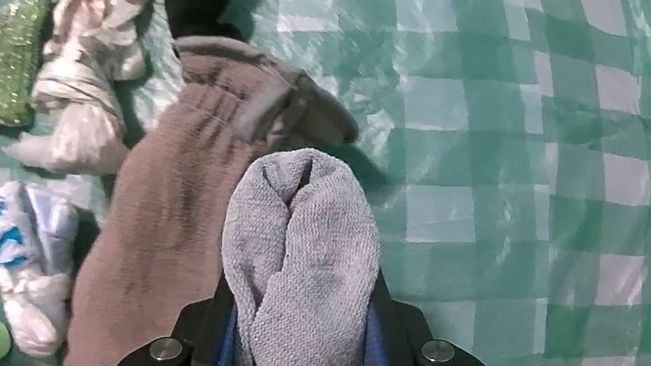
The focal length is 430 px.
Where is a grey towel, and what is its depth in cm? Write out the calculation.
Pixel: (301, 245)
Endpoints: (231, 288), (378, 270)
Size in pixels = √((378 - 231)² + (288 - 270)²) = 148 px
Actual size ≈ 3.7 cm
Depth = focal length · actual size / size in pixels = 430 · 3.7 / 148 = 10.8 cm
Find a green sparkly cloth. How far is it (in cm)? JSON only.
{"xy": [3, 72], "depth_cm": 23.9}
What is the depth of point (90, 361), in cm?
17.8
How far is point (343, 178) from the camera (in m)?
0.116
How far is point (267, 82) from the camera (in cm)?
16.1
